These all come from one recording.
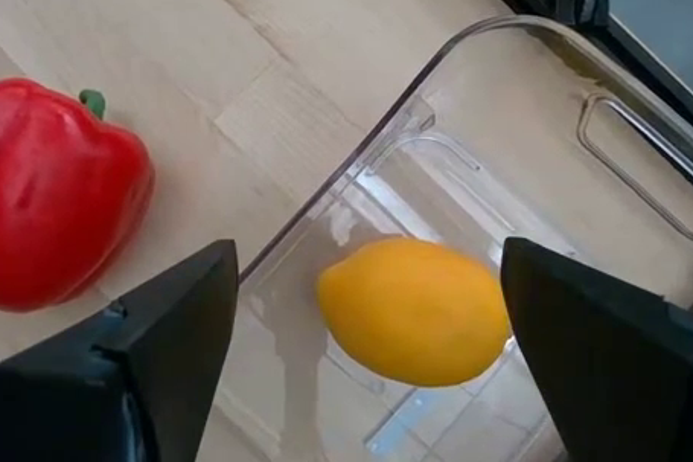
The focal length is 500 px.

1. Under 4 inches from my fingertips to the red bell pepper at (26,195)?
no
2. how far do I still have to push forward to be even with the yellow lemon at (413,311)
2.3 inches
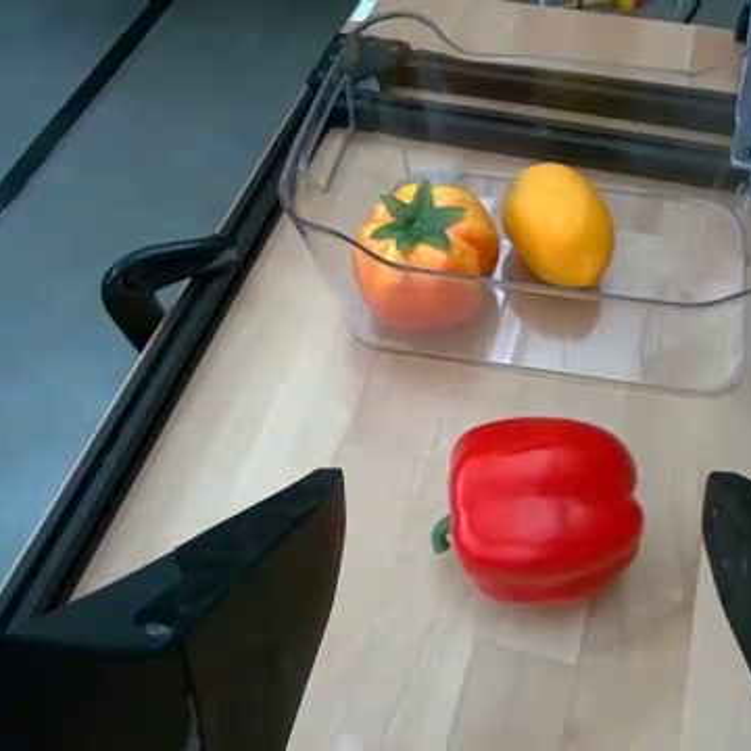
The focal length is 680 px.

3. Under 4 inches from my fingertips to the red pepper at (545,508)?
no
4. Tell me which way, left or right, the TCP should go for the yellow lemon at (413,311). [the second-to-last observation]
right
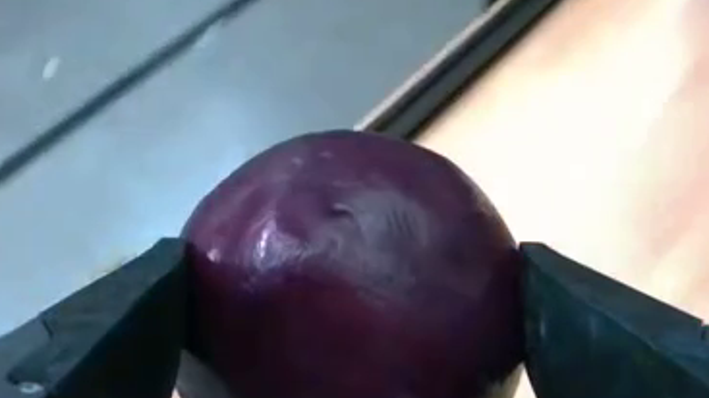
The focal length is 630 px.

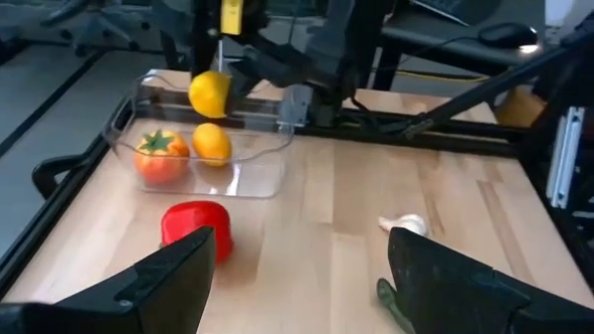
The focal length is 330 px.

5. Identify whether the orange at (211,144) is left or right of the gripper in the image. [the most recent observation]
left
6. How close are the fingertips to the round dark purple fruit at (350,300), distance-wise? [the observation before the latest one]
0.9 inches
